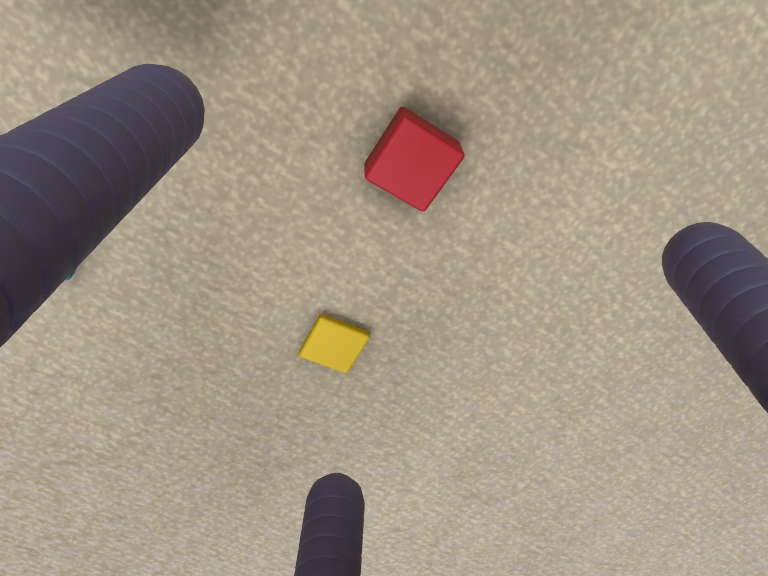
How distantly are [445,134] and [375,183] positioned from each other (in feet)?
0.123

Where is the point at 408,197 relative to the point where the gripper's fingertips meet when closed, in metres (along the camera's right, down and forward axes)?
(0.007, -0.043, 0.113)

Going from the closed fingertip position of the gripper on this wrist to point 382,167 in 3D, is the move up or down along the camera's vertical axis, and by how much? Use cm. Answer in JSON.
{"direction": "up", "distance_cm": 5.4}

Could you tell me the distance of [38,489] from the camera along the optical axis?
37.4 cm

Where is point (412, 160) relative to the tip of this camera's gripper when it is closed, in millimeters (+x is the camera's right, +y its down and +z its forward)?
(8, -57, 104)

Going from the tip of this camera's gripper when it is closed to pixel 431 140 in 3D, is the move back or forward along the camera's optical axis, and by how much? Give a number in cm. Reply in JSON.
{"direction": "forward", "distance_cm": 10.0}

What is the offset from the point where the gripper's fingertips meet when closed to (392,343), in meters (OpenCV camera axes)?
(0.001, 0.027, 0.180)

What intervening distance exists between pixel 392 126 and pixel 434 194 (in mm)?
34

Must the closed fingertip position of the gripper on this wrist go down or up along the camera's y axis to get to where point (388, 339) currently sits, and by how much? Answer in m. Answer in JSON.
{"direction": "down", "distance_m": 0.025}

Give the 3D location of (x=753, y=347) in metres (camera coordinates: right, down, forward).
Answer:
(0.060, 0.010, 0.094)

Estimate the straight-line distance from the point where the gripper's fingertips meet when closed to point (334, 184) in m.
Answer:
0.140

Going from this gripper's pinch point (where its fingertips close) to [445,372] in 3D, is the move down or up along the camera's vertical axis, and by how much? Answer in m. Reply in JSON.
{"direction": "down", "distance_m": 0.045}

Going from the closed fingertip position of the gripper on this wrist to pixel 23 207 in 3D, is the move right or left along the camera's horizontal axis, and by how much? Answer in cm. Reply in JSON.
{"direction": "left", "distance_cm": 4.1}

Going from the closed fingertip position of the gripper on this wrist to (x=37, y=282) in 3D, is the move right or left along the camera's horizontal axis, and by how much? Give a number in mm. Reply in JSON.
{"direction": "left", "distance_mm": 40}

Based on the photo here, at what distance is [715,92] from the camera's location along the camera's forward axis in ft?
0.829

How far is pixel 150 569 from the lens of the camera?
427 mm

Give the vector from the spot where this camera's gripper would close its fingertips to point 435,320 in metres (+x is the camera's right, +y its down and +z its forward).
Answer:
(0.024, 0.014, 0.173)

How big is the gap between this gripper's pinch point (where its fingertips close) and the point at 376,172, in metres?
0.119

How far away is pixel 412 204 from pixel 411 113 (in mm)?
38

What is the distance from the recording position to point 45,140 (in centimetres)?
6.9
